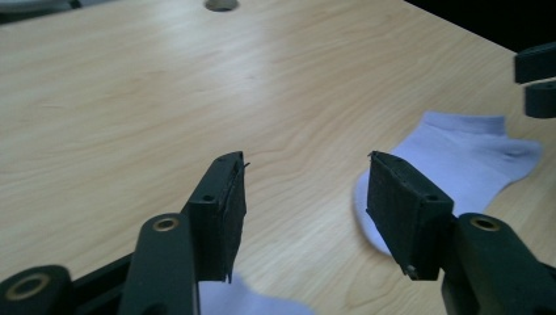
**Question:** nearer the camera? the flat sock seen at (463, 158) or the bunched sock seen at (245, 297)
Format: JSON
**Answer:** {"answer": "bunched sock"}

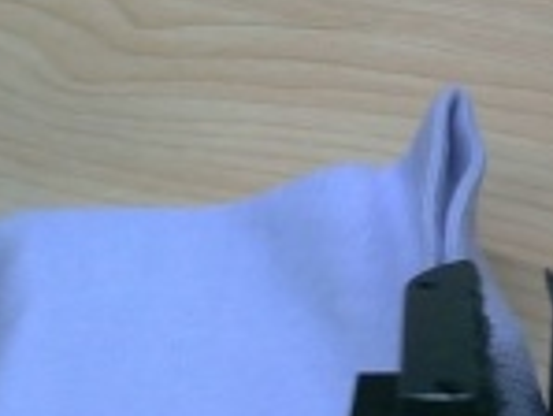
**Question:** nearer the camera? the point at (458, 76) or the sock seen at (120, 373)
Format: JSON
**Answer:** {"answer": "sock seen at (120, 373)"}

